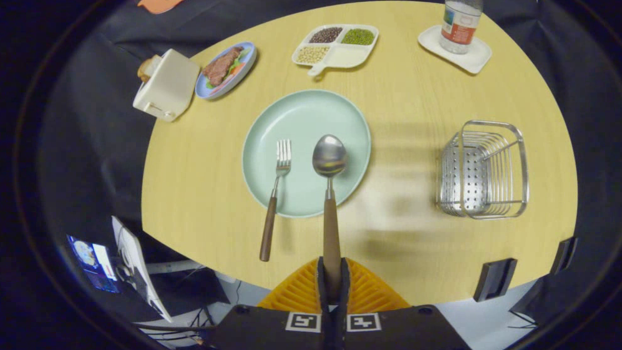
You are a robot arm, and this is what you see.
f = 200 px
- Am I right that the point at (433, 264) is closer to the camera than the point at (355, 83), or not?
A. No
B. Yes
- B
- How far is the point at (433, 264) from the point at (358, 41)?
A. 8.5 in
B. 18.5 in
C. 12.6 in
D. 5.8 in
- B
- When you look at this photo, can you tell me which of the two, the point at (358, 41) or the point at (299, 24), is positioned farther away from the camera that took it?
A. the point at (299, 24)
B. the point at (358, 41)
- A
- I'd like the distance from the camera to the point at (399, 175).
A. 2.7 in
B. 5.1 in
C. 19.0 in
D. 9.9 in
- D
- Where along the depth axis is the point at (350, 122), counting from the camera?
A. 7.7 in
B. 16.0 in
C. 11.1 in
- C
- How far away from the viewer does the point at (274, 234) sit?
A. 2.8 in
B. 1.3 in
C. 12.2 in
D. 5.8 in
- C
